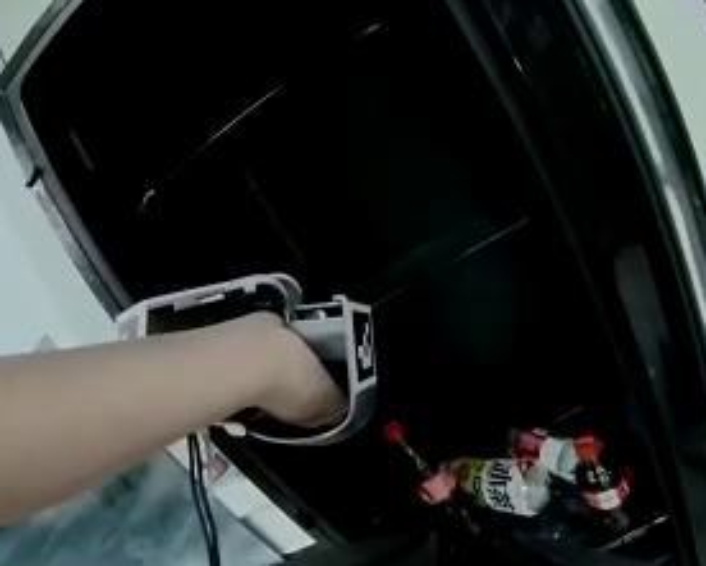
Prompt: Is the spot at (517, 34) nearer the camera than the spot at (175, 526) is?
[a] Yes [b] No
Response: [a] Yes

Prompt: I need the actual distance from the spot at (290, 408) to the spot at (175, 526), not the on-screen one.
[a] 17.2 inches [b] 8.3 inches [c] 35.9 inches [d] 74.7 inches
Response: [c] 35.9 inches

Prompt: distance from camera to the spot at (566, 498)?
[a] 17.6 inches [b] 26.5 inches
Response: [a] 17.6 inches

